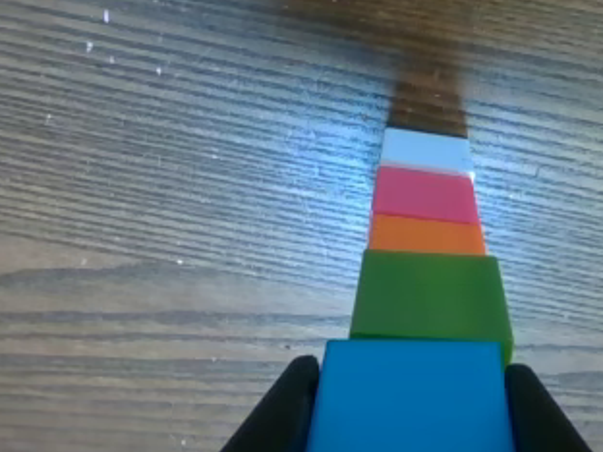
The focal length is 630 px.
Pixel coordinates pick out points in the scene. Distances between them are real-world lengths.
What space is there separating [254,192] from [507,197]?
8.0cm

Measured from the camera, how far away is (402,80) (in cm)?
18.1

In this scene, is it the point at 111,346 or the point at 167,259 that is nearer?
the point at 167,259

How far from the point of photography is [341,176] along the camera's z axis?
198 millimetres

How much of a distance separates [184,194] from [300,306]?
54 millimetres

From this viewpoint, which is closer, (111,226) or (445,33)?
(445,33)

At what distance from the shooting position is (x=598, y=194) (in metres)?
0.186

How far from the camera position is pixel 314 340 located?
22.9cm

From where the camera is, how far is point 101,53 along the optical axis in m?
0.193

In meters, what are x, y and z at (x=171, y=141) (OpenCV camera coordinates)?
(-0.039, -0.026, 0.203)

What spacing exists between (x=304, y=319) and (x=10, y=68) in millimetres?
119

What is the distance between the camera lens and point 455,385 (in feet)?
0.268

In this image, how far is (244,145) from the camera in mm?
199

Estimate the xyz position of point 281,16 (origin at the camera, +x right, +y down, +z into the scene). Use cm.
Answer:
(-0.5, -5.9, 17.9)

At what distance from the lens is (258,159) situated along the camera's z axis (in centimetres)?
20.0

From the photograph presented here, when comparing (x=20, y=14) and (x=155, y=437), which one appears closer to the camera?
(x=20, y=14)

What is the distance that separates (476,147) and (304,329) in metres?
0.089

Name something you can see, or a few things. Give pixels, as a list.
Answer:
- blue cube (410,439)
